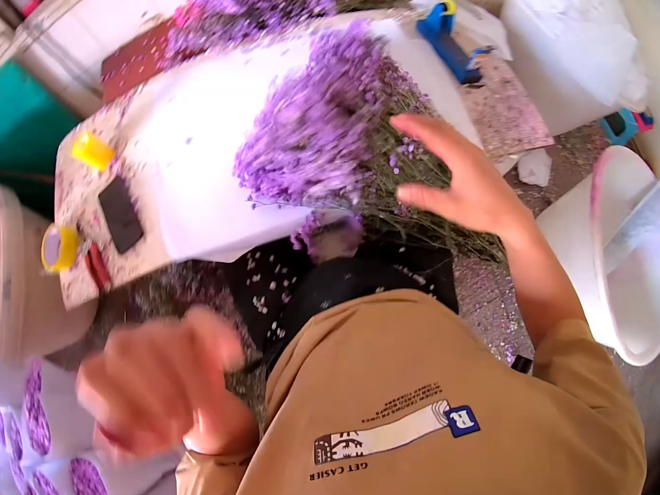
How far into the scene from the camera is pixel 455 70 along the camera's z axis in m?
0.54

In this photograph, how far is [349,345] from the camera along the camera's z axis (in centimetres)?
35.2

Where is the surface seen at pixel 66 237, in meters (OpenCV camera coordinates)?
(-0.596, -0.037, 0.479)

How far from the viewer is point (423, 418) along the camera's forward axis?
20.5 centimetres

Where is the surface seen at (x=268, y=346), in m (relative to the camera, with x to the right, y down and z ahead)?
(-0.115, 0.182, 0.522)

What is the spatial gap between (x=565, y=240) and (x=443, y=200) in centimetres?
89.3

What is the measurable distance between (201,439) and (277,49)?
72.5 cm

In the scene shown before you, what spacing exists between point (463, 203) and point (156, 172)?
538mm

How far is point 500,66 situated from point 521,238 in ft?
2.02

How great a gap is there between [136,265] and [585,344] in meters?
0.71

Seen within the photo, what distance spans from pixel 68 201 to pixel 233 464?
0.70 meters

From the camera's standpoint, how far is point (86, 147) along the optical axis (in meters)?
0.43

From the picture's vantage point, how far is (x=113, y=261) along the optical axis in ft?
1.59

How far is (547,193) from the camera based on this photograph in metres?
1.23

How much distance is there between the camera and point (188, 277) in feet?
3.33

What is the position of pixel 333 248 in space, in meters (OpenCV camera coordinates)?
(0.008, 0.001, 0.675)

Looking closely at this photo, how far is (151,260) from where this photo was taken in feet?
1.58

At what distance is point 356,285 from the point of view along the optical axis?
1.467 ft
